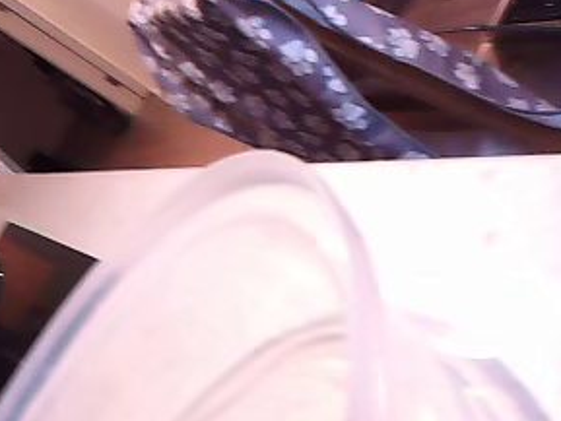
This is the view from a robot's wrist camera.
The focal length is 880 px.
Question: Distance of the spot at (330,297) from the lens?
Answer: 27.1 centimetres

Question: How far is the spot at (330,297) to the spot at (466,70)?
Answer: 58.0 centimetres

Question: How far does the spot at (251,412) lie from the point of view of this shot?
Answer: 27.2 centimetres

